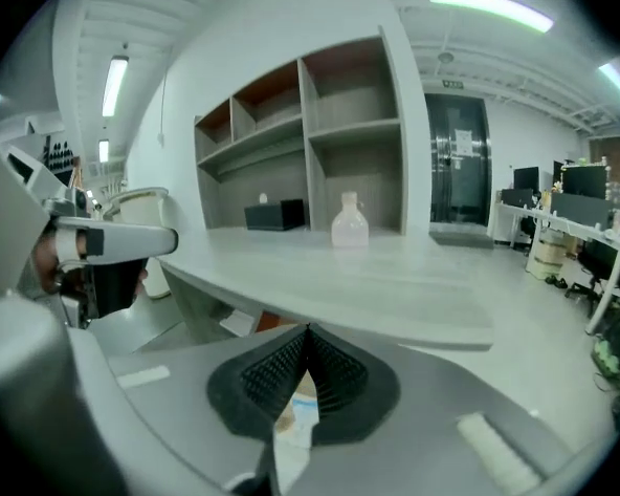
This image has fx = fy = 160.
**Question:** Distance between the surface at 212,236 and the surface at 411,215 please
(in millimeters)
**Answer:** 740 millimeters

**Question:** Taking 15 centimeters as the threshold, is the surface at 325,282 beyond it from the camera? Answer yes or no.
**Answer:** Yes

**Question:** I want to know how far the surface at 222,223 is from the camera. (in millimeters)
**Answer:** 821 millimeters

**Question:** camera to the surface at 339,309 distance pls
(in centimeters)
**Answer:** 15.4 centimeters

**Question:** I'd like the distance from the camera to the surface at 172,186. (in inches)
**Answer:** 41.5 inches

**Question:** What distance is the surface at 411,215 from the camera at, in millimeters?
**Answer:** 449 millimeters

